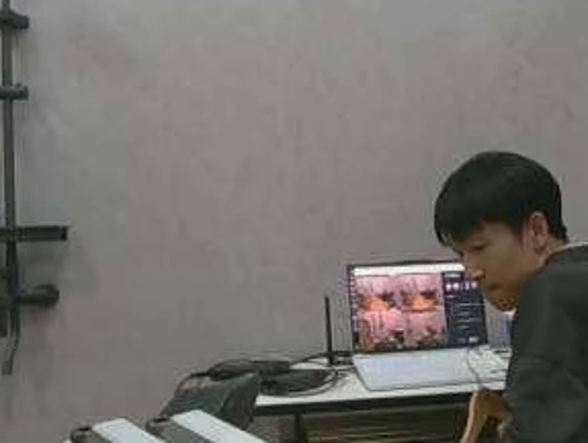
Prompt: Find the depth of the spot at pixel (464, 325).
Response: 200.8 centimeters.

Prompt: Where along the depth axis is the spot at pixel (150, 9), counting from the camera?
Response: That's 222.0 centimeters.

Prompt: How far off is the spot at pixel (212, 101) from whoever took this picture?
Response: About 222.0 centimeters.

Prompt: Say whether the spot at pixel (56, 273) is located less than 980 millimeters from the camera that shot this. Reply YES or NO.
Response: NO

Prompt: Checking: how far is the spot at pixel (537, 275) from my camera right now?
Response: It's about 123.7 centimeters away.

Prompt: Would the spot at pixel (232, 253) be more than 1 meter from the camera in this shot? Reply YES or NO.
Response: YES

